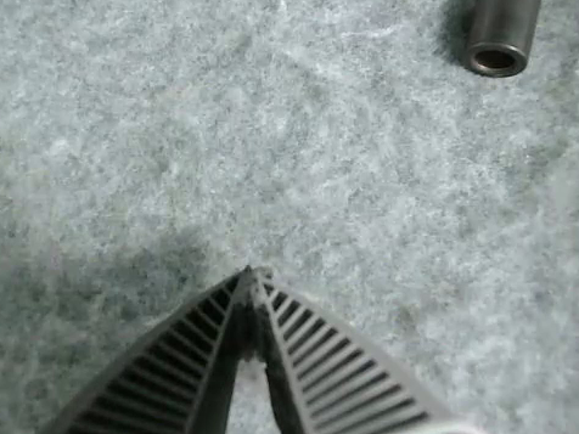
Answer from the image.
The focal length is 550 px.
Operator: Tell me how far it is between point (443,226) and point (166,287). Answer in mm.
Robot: 78
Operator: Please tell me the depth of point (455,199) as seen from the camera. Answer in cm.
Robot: 15.4
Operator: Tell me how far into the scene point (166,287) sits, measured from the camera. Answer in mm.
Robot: 149
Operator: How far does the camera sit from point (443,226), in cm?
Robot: 15.2
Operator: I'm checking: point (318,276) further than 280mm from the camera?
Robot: no
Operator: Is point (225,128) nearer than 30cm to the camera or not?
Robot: yes
